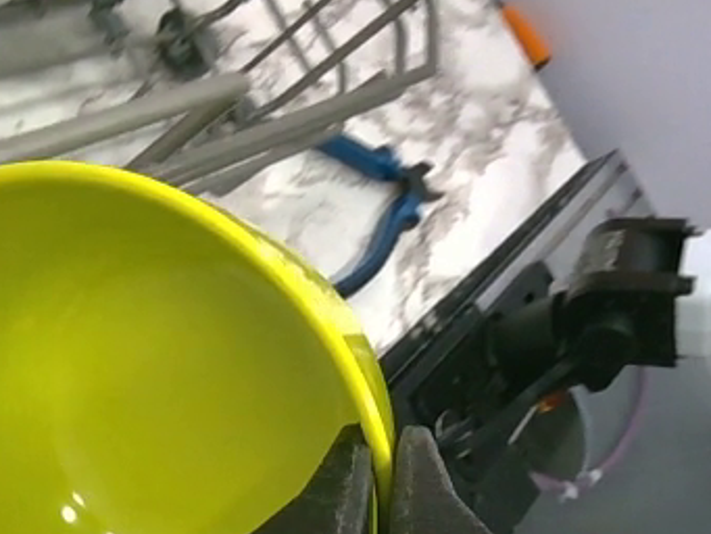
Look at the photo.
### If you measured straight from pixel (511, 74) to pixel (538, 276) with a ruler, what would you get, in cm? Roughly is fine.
19 cm

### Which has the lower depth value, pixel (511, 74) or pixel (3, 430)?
pixel (3, 430)

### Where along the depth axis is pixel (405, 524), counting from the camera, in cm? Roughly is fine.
10 cm

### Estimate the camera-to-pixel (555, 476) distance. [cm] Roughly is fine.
56 cm

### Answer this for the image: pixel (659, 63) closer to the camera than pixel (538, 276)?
nope

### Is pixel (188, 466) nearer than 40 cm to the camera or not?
yep

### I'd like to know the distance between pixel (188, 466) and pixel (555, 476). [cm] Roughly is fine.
42 cm

